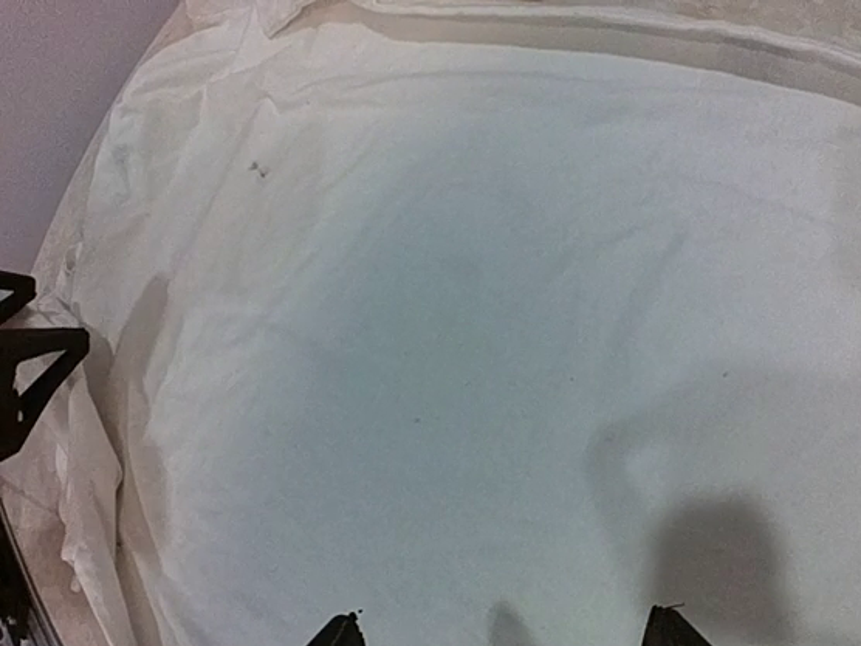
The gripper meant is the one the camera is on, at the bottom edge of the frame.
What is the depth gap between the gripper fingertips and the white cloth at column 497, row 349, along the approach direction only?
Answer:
Something like 0.109 metres.
